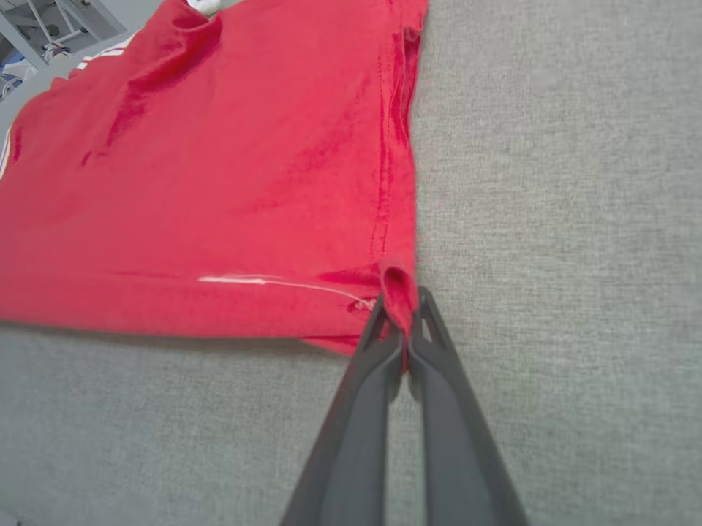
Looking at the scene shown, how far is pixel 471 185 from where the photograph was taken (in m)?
0.151

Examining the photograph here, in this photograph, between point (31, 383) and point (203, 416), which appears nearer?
point (203, 416)

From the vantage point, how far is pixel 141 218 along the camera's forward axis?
22.1 cm

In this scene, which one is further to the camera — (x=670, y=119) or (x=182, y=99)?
(x=182, y=99)

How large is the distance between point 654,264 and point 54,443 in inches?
11.86

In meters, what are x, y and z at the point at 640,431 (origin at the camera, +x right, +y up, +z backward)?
(0.088, -0.052, -0.099)

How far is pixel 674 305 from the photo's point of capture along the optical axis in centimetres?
10.5

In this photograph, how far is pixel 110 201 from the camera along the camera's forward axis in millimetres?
241

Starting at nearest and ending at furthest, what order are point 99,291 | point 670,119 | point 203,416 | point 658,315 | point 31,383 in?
point 658,315 → point 670,119 → point 203,416 → point 99,291 → point 31,383

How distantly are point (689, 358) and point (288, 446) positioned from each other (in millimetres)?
145

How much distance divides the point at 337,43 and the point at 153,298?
17.7 centimetres

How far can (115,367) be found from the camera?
20.2cm

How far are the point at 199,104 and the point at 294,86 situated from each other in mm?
78

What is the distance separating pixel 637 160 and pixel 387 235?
0.337 ft

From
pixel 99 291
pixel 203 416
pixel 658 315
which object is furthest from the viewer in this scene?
pixel 99 291

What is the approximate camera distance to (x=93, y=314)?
20.3 cm

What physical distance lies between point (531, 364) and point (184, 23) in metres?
0.333

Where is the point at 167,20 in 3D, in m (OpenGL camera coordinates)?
(-0.138, 0.183, -0.280)

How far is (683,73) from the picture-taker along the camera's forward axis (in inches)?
5.22

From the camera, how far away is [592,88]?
146 mm

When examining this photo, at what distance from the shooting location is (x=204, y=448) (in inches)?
6.44

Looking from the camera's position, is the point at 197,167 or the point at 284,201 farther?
the point at 197,167

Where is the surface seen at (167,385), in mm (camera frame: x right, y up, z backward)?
(-88, -59, -183)
